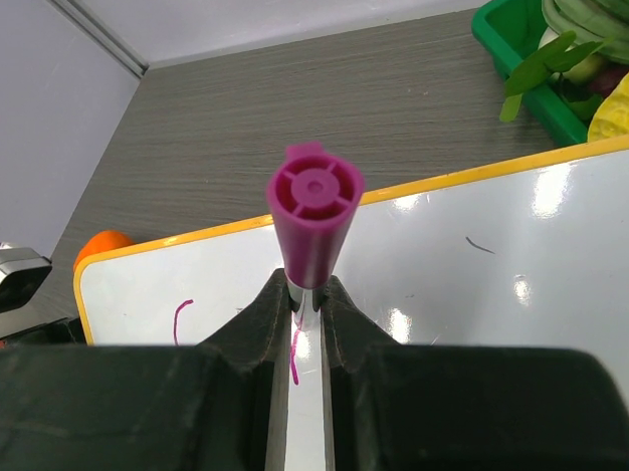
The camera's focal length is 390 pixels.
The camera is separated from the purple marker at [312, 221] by 6.2cm.
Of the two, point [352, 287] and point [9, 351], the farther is point [352, 287].
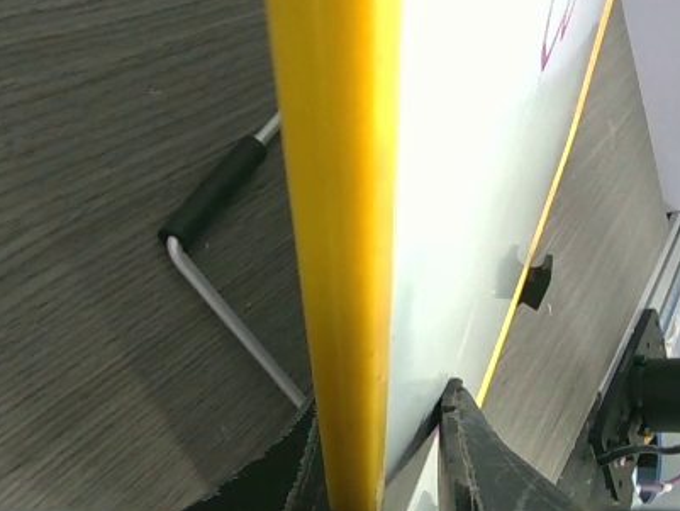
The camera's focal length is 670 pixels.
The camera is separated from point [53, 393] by 18.0cm.
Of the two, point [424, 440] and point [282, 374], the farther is point [282, 374].
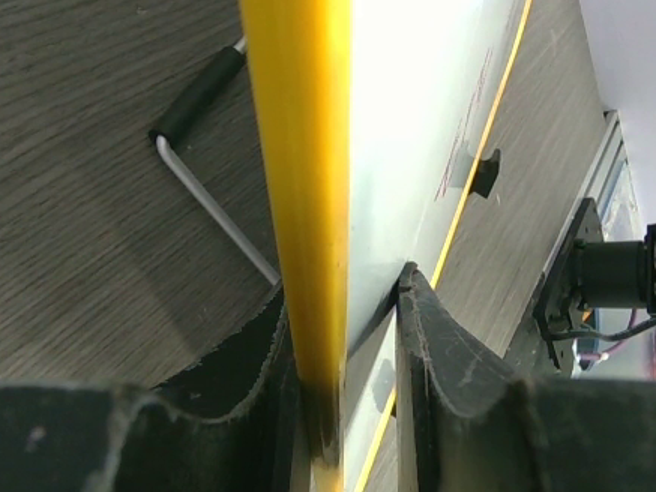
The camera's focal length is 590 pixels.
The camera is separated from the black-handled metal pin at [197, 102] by 21.9cm.
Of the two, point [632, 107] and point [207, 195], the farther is point [632, 107].
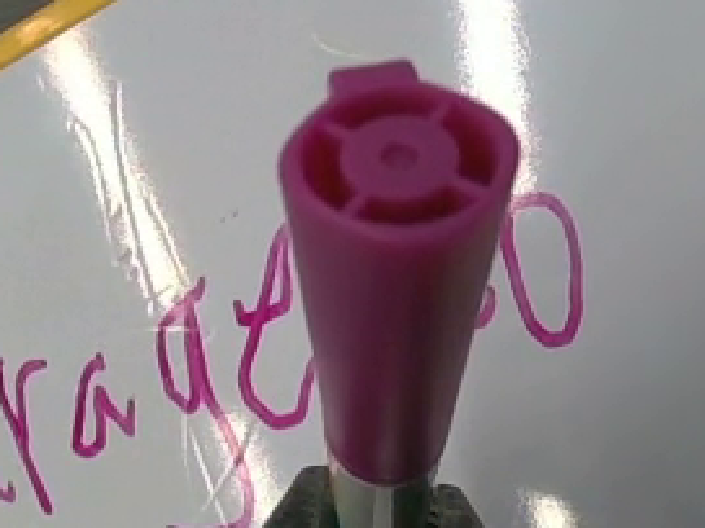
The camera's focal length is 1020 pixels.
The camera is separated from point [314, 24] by 18.7cm.
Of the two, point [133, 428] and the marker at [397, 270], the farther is point [133, 428].
